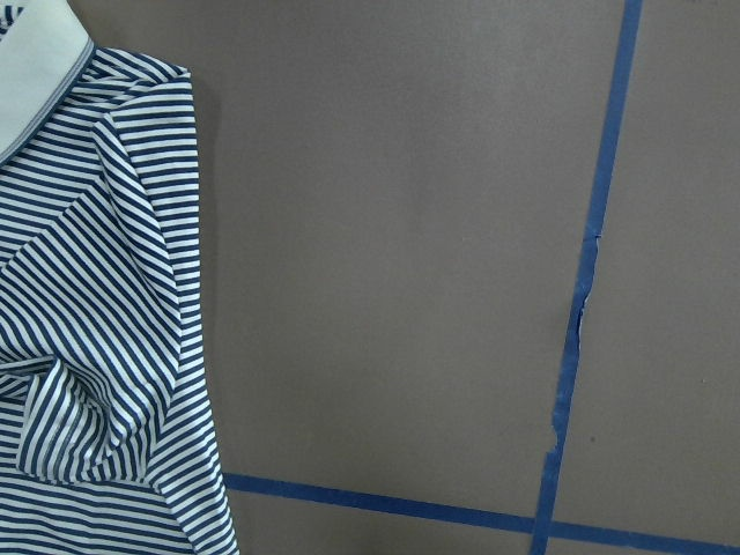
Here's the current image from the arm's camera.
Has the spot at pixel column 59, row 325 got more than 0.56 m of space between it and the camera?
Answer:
nope
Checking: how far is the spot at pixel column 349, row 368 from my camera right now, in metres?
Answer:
0.316 m
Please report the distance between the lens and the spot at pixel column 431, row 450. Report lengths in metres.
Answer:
0.317 m
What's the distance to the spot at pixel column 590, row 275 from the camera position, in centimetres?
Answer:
31.8 cm
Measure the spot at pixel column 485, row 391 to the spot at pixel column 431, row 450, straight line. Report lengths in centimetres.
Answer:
4.7 cm
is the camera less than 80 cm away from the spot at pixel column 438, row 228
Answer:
yep
